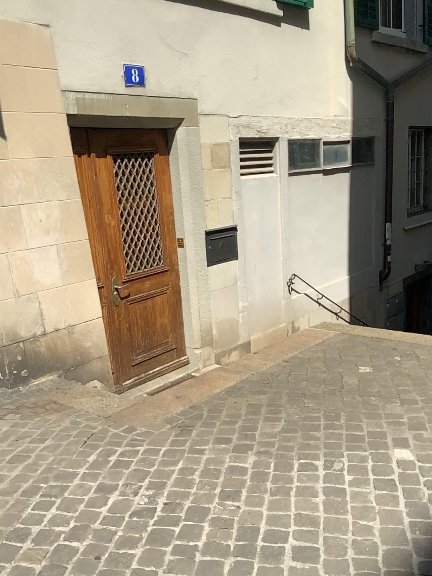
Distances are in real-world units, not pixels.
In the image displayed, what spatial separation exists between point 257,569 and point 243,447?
0.85m

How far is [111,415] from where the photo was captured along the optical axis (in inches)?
128

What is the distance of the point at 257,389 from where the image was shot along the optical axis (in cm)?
358

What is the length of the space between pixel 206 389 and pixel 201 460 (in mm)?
1180

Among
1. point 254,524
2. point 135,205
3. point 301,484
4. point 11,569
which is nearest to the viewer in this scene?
point 11,569

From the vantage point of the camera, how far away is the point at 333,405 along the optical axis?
3.23 m

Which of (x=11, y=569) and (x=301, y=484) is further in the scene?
(x=301, y=484)

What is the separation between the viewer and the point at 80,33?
4.19 metres

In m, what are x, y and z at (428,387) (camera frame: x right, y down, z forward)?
(1.31, 0.61, 3.47)

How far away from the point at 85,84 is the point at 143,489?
3.10 meters

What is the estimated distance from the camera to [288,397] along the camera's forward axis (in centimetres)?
339

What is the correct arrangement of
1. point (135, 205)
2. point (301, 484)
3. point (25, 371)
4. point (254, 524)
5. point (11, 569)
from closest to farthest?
point (11, 569), point (254, 524), point (301, 484), point (25, 371), point (135, 205)

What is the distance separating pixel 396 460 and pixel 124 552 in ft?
4.23

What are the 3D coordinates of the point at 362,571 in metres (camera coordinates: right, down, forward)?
(0.50, 0.96, 1.89)

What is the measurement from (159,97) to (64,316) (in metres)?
2.03

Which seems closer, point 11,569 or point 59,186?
point 11,569

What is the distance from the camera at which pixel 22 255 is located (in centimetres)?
385

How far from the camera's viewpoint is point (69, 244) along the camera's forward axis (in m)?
4.14

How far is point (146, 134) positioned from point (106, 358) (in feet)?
6.58

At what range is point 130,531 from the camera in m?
2.14

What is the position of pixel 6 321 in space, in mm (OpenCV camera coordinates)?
(-1415, 225, 3790)

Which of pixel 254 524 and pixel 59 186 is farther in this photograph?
pixel 59 186

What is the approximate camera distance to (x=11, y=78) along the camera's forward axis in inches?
149
